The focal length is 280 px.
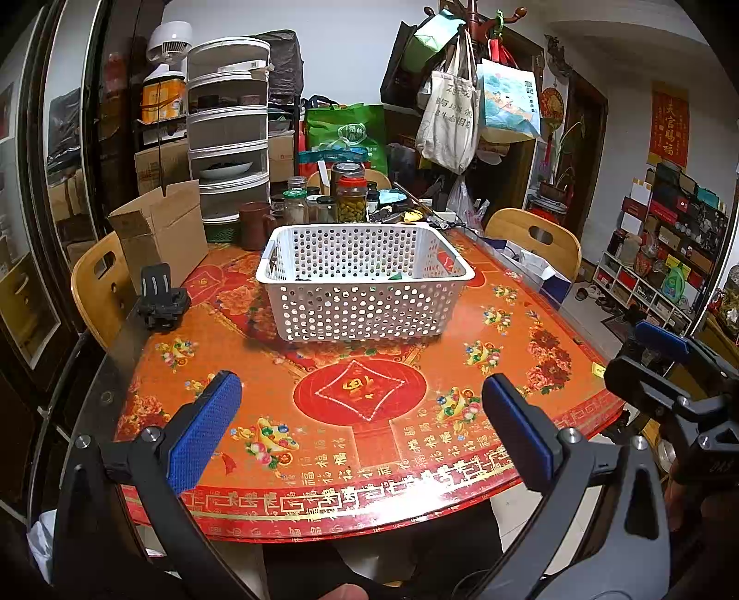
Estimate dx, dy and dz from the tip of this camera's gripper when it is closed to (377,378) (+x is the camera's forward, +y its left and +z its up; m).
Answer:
(0.255, -0.022, -0.088)

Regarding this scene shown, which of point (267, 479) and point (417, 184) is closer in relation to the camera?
point (267, 479)

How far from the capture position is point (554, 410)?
324 millimetres

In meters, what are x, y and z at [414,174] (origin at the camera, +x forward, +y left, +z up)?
(1.373, -0.271, 0.603)

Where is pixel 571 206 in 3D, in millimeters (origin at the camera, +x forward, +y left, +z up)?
(2451, -2352, 948)

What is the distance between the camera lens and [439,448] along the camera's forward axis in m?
0.293

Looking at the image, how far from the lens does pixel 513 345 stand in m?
0.444

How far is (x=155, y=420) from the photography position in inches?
10.88

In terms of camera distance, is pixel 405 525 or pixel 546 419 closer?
pixel 546 419

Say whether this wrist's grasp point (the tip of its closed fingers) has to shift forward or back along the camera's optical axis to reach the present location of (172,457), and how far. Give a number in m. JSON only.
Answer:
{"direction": "back", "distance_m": 0.074}

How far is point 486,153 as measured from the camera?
1.025 meters

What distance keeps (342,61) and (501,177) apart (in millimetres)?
1067

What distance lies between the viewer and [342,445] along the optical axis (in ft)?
0.971

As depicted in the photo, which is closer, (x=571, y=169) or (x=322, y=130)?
(x=322, y=130)

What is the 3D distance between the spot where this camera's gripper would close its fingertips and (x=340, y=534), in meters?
0.223

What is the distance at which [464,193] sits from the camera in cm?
108.2

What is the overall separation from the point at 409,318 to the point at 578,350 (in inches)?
14.28

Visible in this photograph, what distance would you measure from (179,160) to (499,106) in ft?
4.155

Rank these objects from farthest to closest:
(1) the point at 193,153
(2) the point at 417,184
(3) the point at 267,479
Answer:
(2) the point at 417,184, (1) the point at 193,153, (3) the point at 267,479

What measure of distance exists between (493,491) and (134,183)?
150.1 centimetres

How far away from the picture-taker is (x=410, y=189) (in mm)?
1393

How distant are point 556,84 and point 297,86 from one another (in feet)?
7.325

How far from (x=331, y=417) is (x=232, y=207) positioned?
0.629 metres

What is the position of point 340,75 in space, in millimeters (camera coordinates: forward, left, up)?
(1239, 117, 1189)

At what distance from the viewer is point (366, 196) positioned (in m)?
0.835

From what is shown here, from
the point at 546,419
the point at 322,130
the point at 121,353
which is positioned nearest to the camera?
the point at 546,419

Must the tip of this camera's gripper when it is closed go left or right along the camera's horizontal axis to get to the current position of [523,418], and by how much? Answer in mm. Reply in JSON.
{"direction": "right", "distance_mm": 53}
